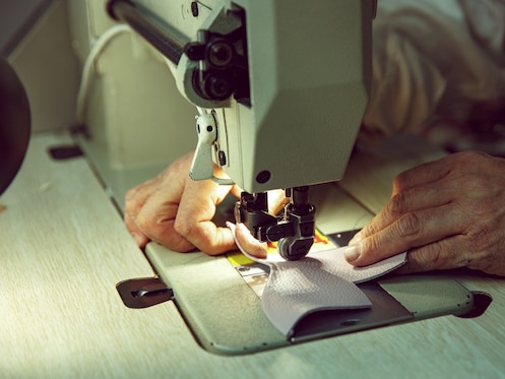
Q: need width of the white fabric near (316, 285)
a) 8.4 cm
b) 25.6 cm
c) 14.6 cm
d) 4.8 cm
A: d
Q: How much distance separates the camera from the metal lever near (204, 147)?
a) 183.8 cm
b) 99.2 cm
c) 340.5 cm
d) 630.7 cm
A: b
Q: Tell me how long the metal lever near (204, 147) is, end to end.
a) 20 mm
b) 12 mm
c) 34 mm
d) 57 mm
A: d
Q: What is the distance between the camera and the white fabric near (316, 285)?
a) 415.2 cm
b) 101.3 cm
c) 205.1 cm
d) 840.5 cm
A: b
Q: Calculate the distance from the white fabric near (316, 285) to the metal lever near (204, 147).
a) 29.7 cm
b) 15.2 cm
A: b
